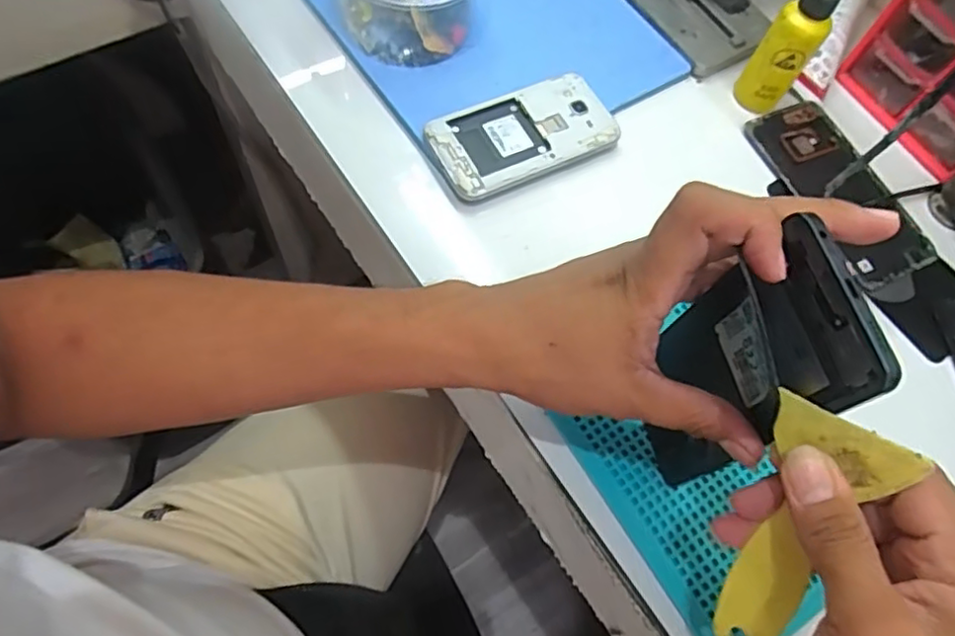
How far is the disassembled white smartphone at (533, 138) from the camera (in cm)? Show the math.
Opposite edges: (437, 169), (602, 102)
Physical span parallel to the image plane ≈ 12.3 cm
Apparent span = √((602 − 437)² + (169 − 102)²) = 178 px
Focal length ≈ 640 px
Distance from the camera = focal length × physical span ÷ apparent span = 640 × 12.3 ÷ 178 = 44.2 cm
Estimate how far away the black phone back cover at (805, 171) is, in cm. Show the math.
Opposite edges: (775, 111), (906, 271)
Physical span parallel to the image plane ≈ 15.1 cm
Apparent span = √((906 − 775)² + (271 − 111)²) = 207 px
Distance from the camera = focal length × physical span ÷ apparent span = 640 × 15.1 ÷ 207 = 46.7 cm
